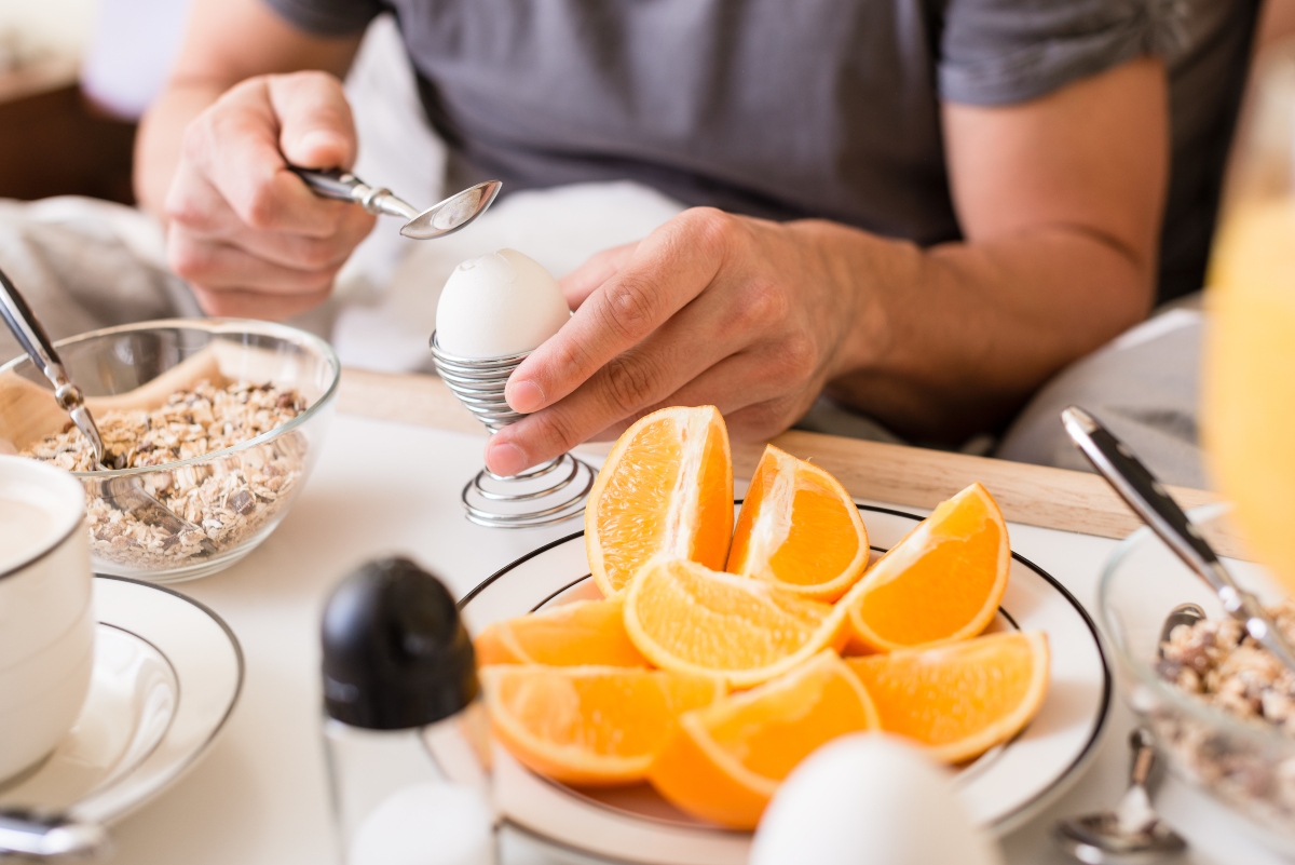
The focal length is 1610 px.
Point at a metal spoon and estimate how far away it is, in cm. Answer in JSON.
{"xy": [400, 207], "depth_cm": 59.1}
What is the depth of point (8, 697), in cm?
40.8
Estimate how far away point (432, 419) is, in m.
0.64
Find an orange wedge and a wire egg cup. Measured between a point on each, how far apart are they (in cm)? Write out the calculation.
Orange wedge: pixel (589, 716), depth ≈ 41.4 cm
Wire egg cup: pixel (525, 487), depth ≈ 58.3 cm
Difference in the image plane ≈ 6.1 cm
Depth difference = 58.3 − 41.4 = 16.9 cm
Straight-line distance = √(difference in the image plane² + depth difference²) = √(6.1² + 16.9²) = 18.0 cm
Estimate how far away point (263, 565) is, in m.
0.55
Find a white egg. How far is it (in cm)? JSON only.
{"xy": [499, 307], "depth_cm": 52.3}
